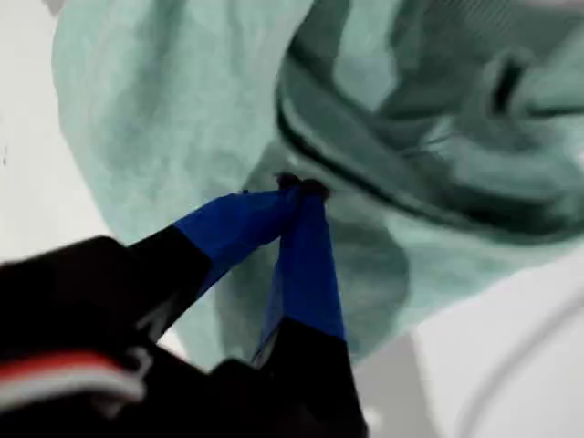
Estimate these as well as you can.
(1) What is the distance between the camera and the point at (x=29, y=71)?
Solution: 27.0cm.
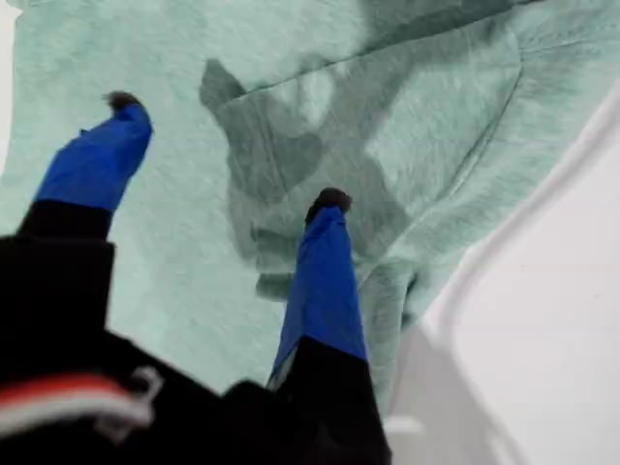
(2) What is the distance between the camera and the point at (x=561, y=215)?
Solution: 17.5cm.
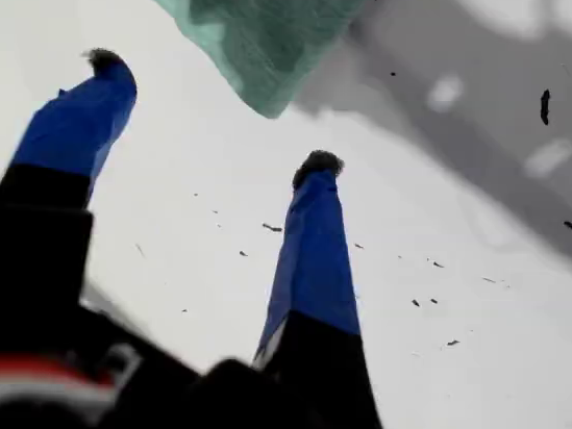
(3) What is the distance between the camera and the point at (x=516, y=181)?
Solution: 16.4cm.
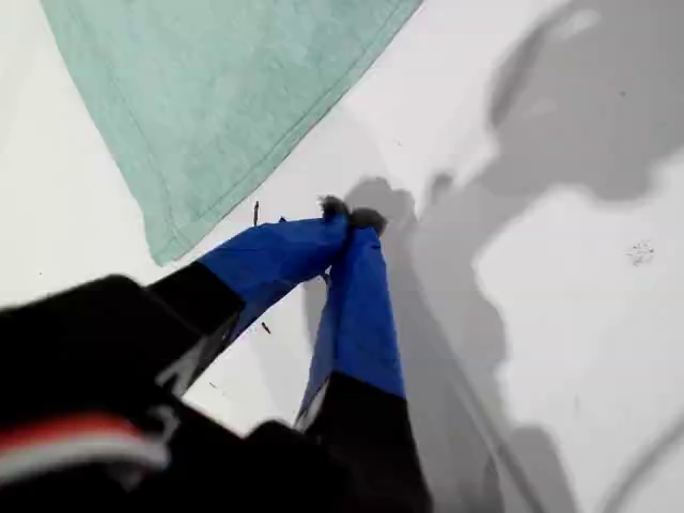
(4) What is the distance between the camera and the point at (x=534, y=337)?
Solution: 16.0cm.
